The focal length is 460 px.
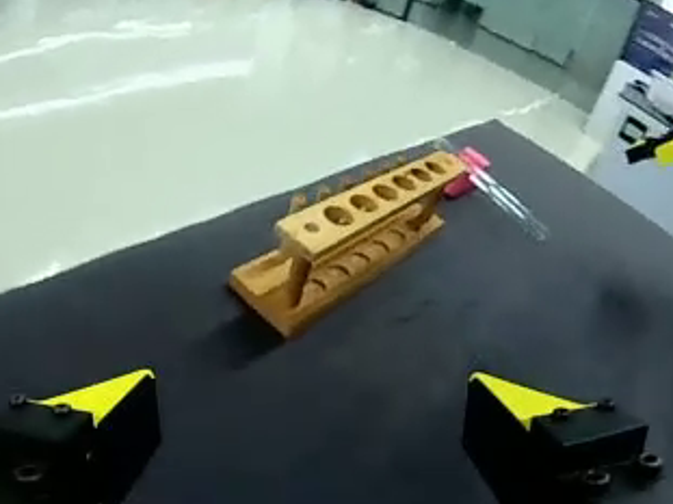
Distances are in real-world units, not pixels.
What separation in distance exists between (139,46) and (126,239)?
227.9 cm

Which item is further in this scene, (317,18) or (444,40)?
(444,40)

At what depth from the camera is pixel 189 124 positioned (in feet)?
7.491

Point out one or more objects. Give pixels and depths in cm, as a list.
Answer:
- rack (351, 234): 31.3 cm

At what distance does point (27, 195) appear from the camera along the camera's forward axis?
4.961 ft

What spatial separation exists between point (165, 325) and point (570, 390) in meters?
0.337

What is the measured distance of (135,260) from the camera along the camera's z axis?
1.138ft

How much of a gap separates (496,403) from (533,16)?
611.0cm

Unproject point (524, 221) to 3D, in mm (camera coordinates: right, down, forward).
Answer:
(256, -38, 582)

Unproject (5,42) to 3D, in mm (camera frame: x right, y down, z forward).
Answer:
(-2560, -1554, 2543)

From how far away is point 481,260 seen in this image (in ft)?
1.578

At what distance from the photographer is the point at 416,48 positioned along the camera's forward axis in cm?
473.2

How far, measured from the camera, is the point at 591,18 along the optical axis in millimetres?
4459

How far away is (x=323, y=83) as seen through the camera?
129.32 inches

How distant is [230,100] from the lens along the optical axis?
2636mm

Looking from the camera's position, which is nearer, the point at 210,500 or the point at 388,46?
the point at 210,500

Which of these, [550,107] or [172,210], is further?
[550,107]

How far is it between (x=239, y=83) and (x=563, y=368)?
2938 mm
